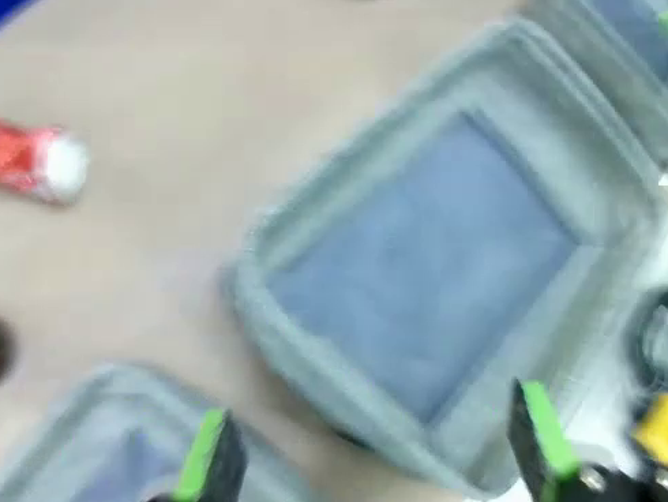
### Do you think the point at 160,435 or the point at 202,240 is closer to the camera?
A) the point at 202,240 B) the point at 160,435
B

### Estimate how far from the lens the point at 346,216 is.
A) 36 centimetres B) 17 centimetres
A

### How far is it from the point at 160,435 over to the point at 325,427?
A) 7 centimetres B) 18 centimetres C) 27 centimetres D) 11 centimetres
D

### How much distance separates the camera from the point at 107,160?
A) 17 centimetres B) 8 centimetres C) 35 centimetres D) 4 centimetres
C

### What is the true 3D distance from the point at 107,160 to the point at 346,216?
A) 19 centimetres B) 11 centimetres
A

